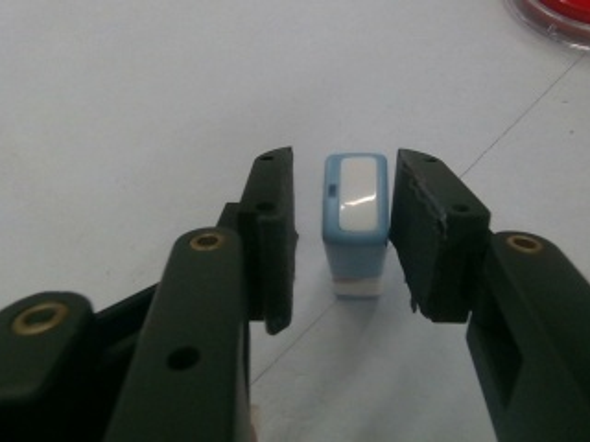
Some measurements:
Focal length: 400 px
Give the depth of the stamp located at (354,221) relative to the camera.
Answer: 85 mm
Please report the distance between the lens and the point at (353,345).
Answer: 132 mm
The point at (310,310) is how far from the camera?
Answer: 138 mm
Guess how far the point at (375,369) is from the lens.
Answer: 128 mm
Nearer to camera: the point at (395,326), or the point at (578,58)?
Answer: The point at (395,326)
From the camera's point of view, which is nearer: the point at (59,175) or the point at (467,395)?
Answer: The point at (467,395)
